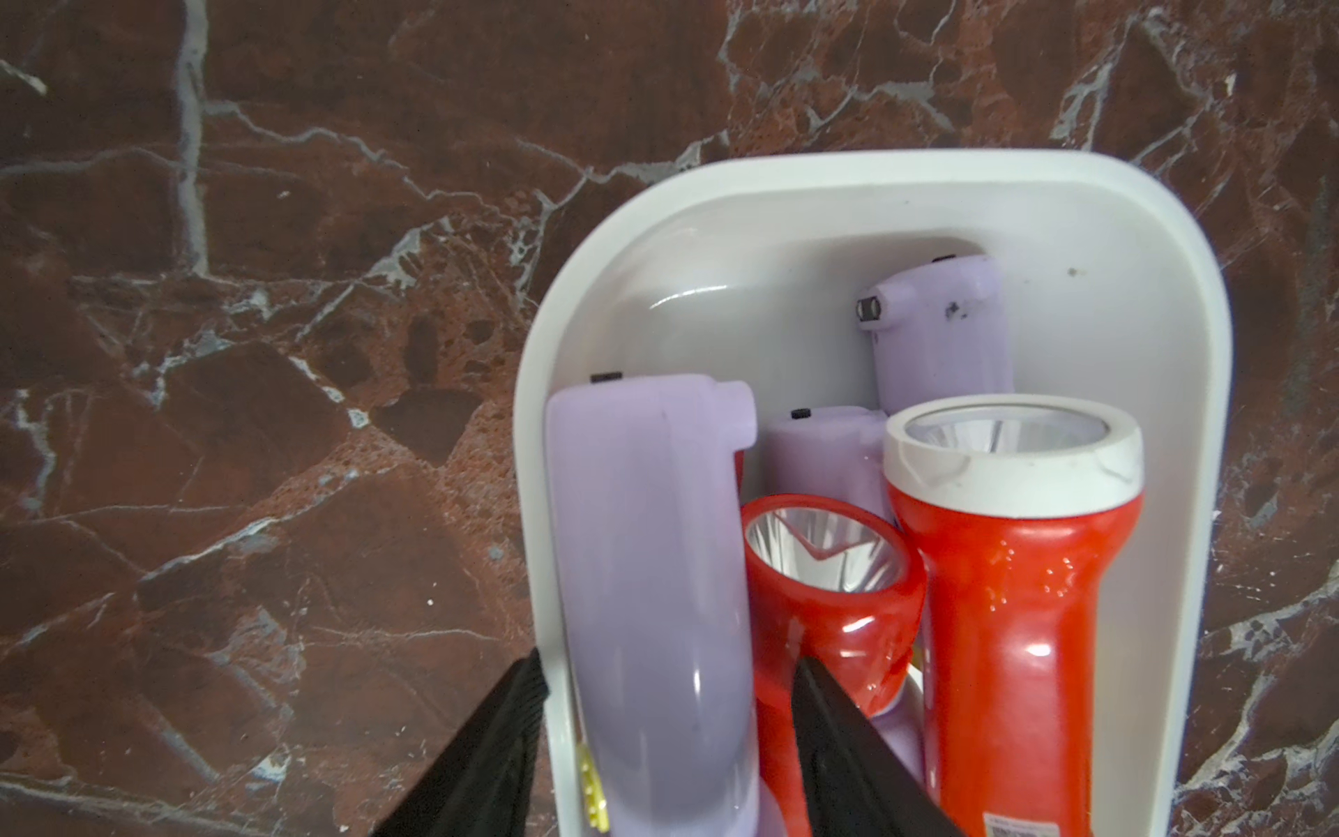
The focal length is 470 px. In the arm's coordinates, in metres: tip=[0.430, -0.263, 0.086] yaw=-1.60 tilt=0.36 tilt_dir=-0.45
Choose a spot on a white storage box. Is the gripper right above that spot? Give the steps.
White storage box: pixel (718, 277)
Where the gripper would land: (667, 681)
Offset right in the picture ≈ 0.026 m
Offset up in the picture ≈ 0.082 m
Picture right, in the arm's axes = (cos(yaw), sin(yaw)) = (cos(-1.60), sin(-1.60)) = (-0.029, -1.000)
Picture up, in the arm's axes = (-sin(yaw), cos(yaw)) = (1.000, -0.029)
Move = offset right × picture right + offset up × picture up = 0.026 × (-0.029, -1.000) + 0.082 × (1.000, -0.029) = (0.081, -0.028) m
Target = tip + move = (0.430, -0.263) + (0.081, -0.028) = (0.511, -0.291) m
Length of the move = √(0.081² + (-0.028)²) = 0.086 m
Lined up (within 0.02 m)? 0.086 ≥ 0.02, so no
